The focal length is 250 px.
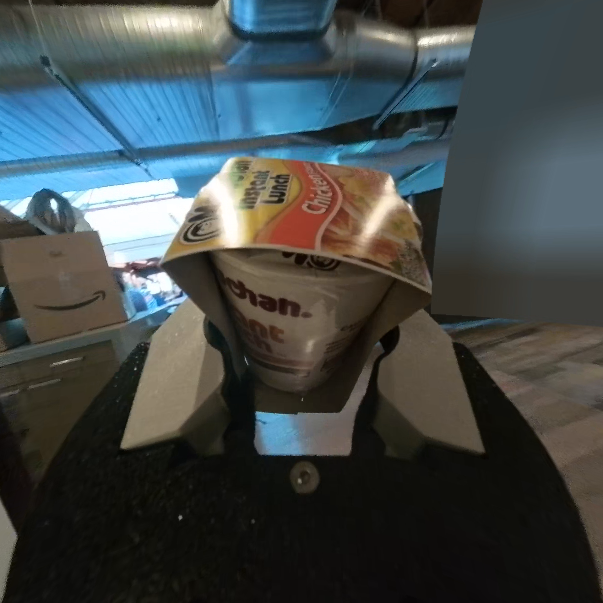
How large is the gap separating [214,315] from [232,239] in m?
0.034

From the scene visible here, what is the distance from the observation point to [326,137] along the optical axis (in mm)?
3143

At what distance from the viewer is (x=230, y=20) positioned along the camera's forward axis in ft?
4.792

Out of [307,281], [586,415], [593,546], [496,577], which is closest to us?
[496,577]

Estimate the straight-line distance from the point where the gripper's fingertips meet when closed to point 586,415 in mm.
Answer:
2333

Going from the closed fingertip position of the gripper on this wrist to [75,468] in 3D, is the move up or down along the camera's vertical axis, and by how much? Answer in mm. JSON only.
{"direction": "down", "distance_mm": 51}

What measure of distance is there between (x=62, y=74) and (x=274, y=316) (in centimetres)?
230.4

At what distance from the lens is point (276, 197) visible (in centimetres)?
7.8

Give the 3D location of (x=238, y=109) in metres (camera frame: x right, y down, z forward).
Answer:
(-0.510, -1.567, 2.061)

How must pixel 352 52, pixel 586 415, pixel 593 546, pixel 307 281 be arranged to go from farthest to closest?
pixel 352 52 → pixel 586 415 → pixel 593 546 → pixel 307 281

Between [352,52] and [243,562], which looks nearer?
[243,562]

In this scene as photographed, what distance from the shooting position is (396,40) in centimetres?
195.5

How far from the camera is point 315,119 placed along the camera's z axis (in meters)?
2.444

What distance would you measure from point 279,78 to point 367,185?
7.710 ft

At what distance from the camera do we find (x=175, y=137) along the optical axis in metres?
2.262

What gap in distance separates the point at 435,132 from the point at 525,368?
3.390 m

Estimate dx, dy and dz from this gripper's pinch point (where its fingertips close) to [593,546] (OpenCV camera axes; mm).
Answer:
(1097, 938, 799)

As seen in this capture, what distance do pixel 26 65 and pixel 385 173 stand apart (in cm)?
240.3

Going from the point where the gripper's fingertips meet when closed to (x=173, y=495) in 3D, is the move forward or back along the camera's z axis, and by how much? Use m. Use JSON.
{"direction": "back", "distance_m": 0.105}

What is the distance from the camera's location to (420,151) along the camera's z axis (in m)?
4.063

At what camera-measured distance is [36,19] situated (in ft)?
4.439

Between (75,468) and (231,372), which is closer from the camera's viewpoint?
(75,468)

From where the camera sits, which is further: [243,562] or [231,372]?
[231,372]

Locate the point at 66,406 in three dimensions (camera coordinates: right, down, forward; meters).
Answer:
(-1.486, 0.663, 1.598)

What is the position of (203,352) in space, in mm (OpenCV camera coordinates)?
(-32, 17, 83)

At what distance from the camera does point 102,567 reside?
0.039m

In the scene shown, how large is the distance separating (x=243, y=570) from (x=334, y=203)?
8.4 cm
